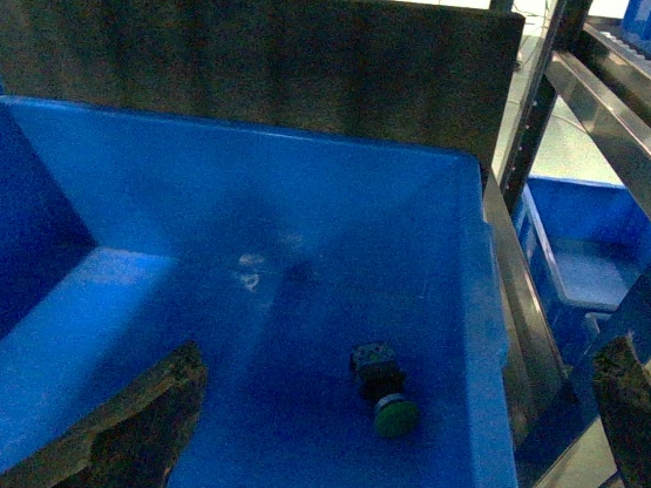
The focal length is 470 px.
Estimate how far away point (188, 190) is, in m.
0.465
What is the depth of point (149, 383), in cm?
8.4
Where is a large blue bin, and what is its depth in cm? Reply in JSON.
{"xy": [135, 235], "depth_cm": 51.3}
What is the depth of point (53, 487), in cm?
6.3
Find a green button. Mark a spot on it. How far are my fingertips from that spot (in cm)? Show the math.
Where the fingertips would meet: pixel (396, 360), depth: about 10.1 cm
Green button: pixel (397, 419), depth: about 35.8 cm
Ahead = object depth - fingertip depth = 35.8 - 10.1 = 25.7 cm
Right of the fingertips: about 2.4 cm
Down from the fingertips: about 10.4 cm
Distance = sqrt(ahead^2 + right^2 + down^2) = sqrt(25.7^2 + 2.4^2 + 10.4^2) = 27.8 cm
